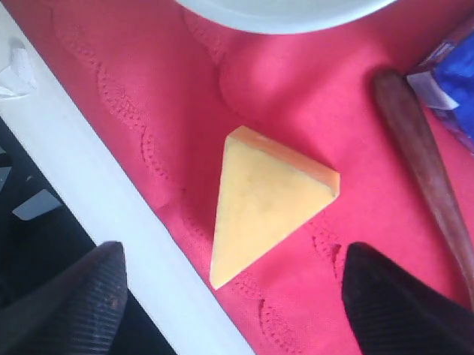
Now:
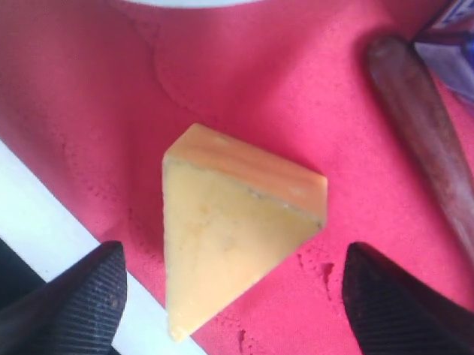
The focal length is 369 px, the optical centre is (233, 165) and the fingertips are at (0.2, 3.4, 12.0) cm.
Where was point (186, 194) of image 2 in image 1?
[239, 166]
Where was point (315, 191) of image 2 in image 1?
[330, 176]
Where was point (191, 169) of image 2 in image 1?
[245, 148]
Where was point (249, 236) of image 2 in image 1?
[281, 201]
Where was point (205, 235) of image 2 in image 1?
[249, 199]
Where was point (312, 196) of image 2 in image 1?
[328, 177]
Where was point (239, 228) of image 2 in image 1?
[275, 195]
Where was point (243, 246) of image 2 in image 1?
[277, 209]
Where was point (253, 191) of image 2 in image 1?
[287, 166]
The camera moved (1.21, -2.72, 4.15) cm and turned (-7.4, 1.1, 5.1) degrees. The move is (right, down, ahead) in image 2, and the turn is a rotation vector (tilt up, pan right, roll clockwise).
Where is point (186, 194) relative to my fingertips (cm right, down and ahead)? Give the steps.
In image 1: (239, 166)
Lens distortion: small
With the camera's turn undone = (239, 166) rotated by (7.4, -1.1, -5.1) degrees = (230, 118)
Parallax in y = 118 - 194 = -76 px
Pixels from centre = 118 - 165 = -47 px
Depth = (focal length * move down - pixels from centre * move ahead) / parallax = (369 * (-2.72) - (-47) * 4.15) / (-76) = (-1003.68 - (-195.05)) / (-76) = -808.63 / (-76) = 10.6 cm
Right of the camera = (x - centre x) * depth / focal length = (186 - 233) * 10.6 / 369 = -1.4 cm
Down from the camera = (y - centre y) * depth / focal length = (194 - 165) * 10.6 / 369 = 0.8 cm
Offset = (right, down, depth) - fingertips = (-1.4, 0.8, 10.6) - (0.2, 3.4, 12.0) = (-1.6, -2.6, -1.4) cm
Would closing now pinch that exact spot? no
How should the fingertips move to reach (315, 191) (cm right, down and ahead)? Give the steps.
In image 1: (330, 176)
Lens distortion: small
With the camera's turn undone = (330, 176) rotated by (7.4, -1.1, -5.1) degrees = (321, 120)
Parallax in y = 120 - 191 = -71 px
Pixels from centre = 120 - 165 = -45 px
Depth = (focal length * move down - pixels from centre * move ahead) / parallax = (369 * (-2.72) - (-45) * 4.15) / (-71) = (-1003.68 - (-186.75)) / (-71) = -816.93 / (-71) = 11.5 cm
Right of the camera = (x - centre x) * depth / focal length = (315 - 233) * 11.5 / 369 = 2.6 cm
Down from the camera = (y - centre y) * depth / focal length = (191 - 165) * 11.5 / 369 = 0.8 cm
Offset = (right, down, depth) - fingertips = (2.6, 0.8, 11.5) - (0.2, 3.4, 12.0) = (2.4, -2.6, -0.5) cm
Would closing now pinch that exact spot? no
